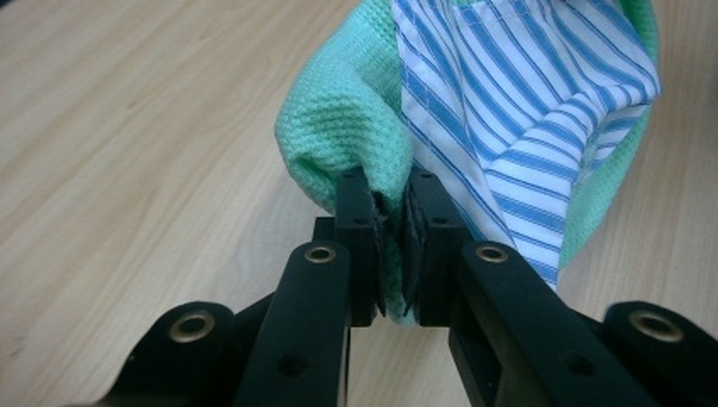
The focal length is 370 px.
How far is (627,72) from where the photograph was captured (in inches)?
5.39

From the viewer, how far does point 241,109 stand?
9.68 inches

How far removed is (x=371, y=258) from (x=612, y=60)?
0.421 ft

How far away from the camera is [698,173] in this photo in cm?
20.7

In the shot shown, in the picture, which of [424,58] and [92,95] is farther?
[92,95]

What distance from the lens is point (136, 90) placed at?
0.852ft

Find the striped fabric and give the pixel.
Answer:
[515, 94]

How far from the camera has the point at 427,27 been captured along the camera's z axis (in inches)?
4.62

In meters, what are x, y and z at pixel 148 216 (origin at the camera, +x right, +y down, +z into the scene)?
(-0.122, 0.008, 0.213)

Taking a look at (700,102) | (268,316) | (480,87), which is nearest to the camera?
(268,316)

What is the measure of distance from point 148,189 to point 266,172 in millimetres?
73

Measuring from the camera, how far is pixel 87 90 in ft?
0.860

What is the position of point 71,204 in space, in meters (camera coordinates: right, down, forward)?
(-0.172, 0.001, 0.219)

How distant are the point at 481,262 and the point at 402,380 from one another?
0.119 meters

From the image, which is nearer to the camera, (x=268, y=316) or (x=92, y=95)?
(x=268, y=316)

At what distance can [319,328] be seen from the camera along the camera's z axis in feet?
0.184

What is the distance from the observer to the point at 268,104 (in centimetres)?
24.7

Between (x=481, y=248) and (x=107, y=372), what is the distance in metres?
0.192

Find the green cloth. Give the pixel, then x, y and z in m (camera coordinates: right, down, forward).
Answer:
(339, 128), at (-0.005, -0.020, 0.100)
